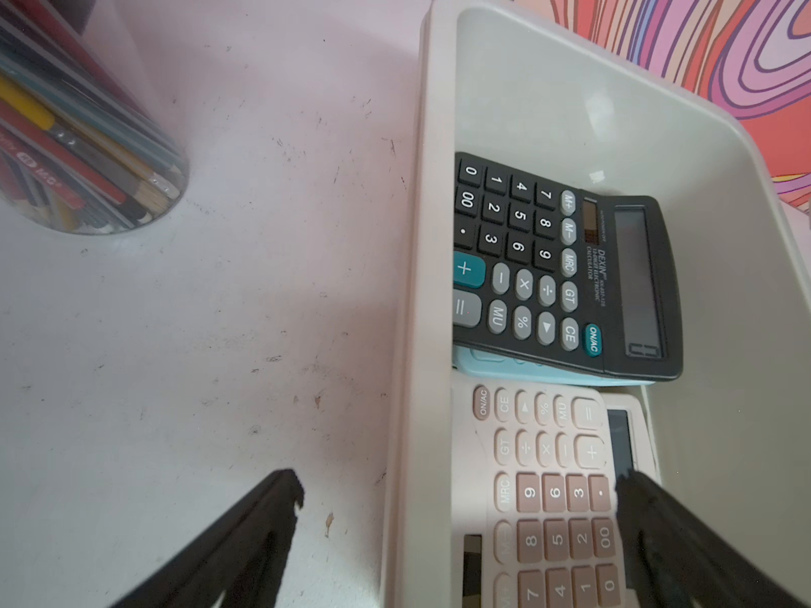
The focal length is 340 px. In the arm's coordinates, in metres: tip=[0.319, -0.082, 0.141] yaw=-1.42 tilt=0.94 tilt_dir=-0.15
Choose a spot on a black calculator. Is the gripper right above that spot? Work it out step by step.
Black calculator: pixel (546, 263)
Spot straight below the gripper: (437, 486)
Error right in the image ≈ 0.076 m
Error up in the image ≈ 0.107 m
Image right, in the arm's axes = (cos(yaw), sin(yaw)) = (cos(-1.42), sin(-1.42)) = (0.150, -0.989)
Image up, in the arm's axes = (-sin(yaw), cos(yaw)) = (0.989, 0.150)
Move = error right × image right + error up × image up = 0.076 × (0.150, -0.989) + 0.107 × (0.989, 0.150) = (0.117, -0.059) m
New position = tip + move = (0.319, -0.082) + (0.117, -0.059) = (0.436, -0.141) m
Distance to move = √(0.117² + (-0.059)²) = 0.131 m
Lined up (within 0.02 m)? 0.131 ≥ 0.02, so no
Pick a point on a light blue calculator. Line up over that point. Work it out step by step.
Light blue calculator: pixel (524, 373)
Spot straight below the gripper: (437, 486)
Error right in the image ≈ 0.077 m
Error up in the image ≈ 0.052 m
Image right, in the arm's axes = (cos(yaw), sin(yaw)) = (cos(-1.42), sin(-1.42)) = (0.150, -0.989)
Image up, in the arm's axes = (-sin(yaw), cos(yaw)) = (0.989, 0.150)
Move = error right × image right + error up × image up = 0.077 × (0.150, -0.989) + 0.052 × (0.989, 0.150) = (0.063, -0.068) m
New position = tip + move = (0.319, -0.082) + (0.063, -0.068) = (0.382, -0.150) m
Distance to move = √(0.063² + (-0.068)²) = 0.093 m
Lined up already (within 0.02 m)? 0.093 ≥ 0.02, so no
